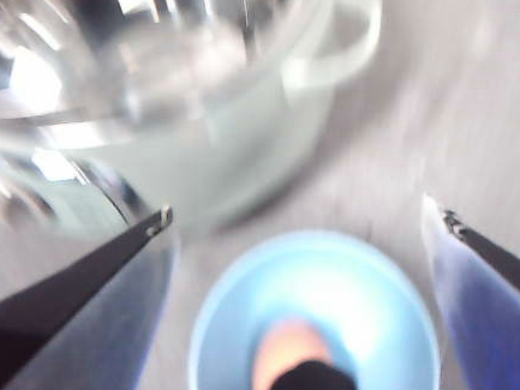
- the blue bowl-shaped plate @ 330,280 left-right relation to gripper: right
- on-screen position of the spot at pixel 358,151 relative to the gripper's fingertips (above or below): above
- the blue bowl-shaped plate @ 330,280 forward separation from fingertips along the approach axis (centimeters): 14
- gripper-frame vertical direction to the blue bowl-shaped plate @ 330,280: down
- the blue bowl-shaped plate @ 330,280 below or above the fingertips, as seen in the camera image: below
